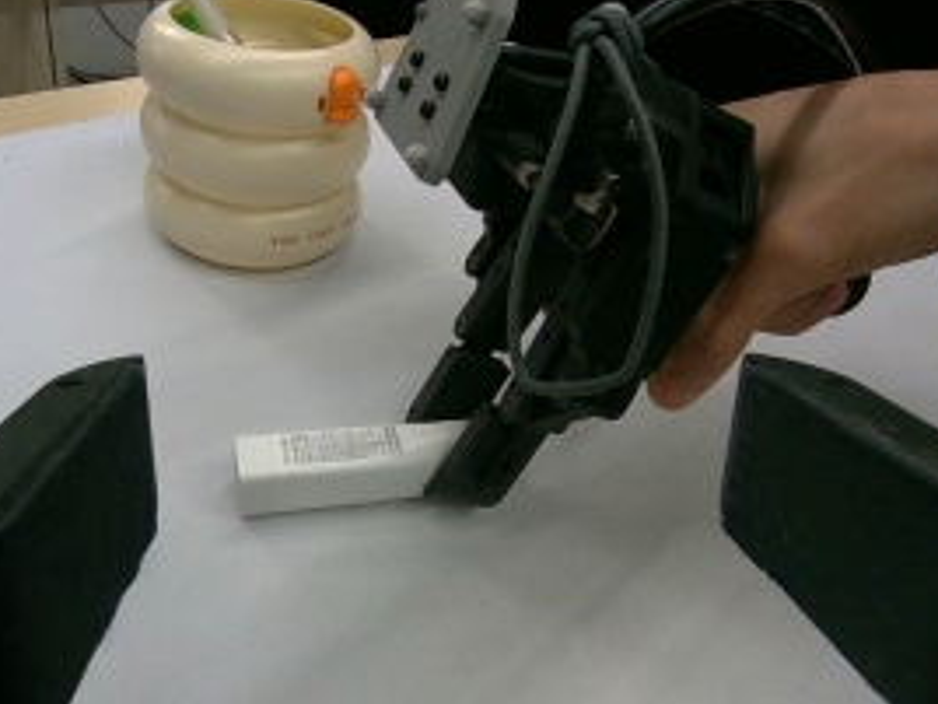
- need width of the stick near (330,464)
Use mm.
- ~23 mm.
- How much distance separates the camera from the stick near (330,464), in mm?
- ~237 mm.
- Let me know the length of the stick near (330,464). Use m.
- ~0.065 m.
